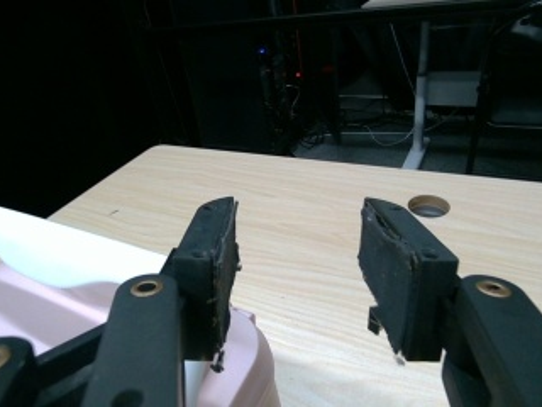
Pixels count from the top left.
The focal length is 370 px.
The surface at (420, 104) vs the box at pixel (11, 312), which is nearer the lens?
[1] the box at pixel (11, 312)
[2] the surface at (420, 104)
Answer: [1] the box at pixel (11, 312)
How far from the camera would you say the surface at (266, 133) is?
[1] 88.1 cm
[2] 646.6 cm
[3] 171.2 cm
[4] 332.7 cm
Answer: [3] 171.2 cm
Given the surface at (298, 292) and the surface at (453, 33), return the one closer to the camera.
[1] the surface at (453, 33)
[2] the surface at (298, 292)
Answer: [2] the surface at (298, 292)
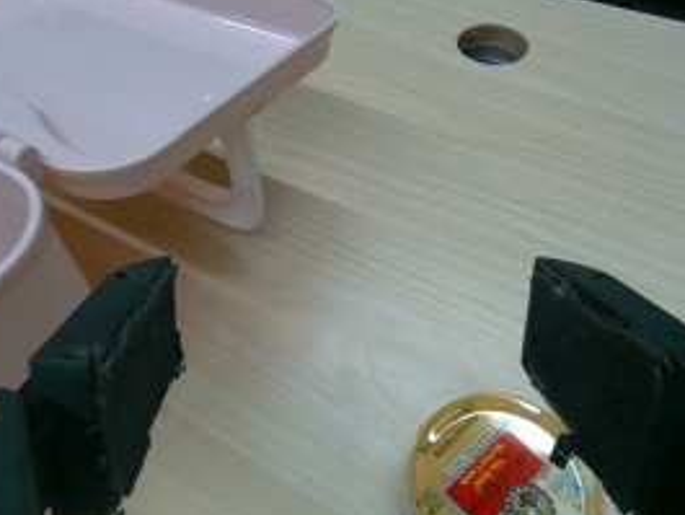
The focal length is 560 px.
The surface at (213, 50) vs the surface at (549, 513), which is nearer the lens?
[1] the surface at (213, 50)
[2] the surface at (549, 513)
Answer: [2] the surface at (549, 513)
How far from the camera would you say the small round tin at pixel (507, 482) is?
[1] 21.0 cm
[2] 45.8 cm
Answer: [1] 21.0 cm
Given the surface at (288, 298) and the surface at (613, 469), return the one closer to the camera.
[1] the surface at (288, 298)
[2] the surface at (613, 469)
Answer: [2] the surface at (613, 469)
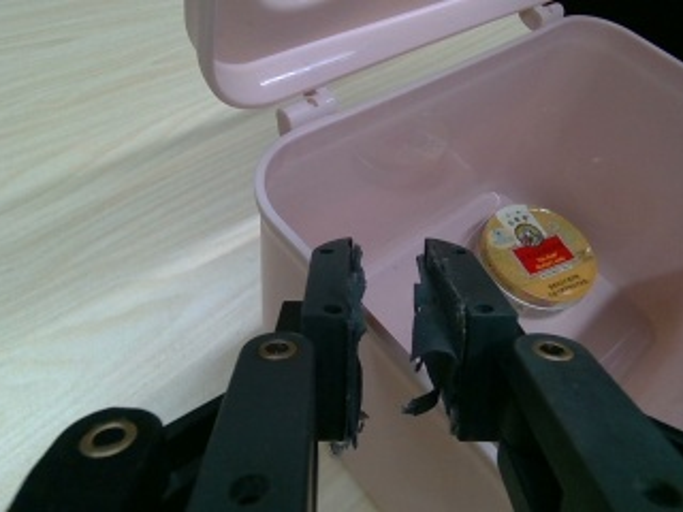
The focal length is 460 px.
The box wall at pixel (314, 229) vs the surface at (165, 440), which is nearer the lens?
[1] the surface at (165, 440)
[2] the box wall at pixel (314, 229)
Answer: [1] the surface at (165, 440)
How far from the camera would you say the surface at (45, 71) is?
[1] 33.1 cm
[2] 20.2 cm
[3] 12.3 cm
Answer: [1] 33.1 cm
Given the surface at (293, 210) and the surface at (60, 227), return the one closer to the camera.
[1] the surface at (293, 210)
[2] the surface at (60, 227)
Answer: [1] the surface at (293, 210)
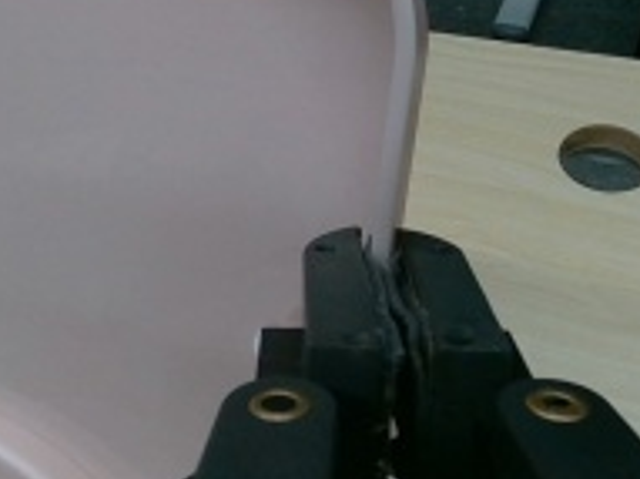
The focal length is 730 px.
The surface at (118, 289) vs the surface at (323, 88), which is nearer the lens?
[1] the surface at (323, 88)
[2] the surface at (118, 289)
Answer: [1] the surface at (323, 88)
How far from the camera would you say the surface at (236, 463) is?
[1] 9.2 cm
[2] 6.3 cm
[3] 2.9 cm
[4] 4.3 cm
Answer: [2] 6.3 cm
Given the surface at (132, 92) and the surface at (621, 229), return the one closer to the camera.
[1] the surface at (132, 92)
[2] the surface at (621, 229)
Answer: [1] the surface at (132, 92)
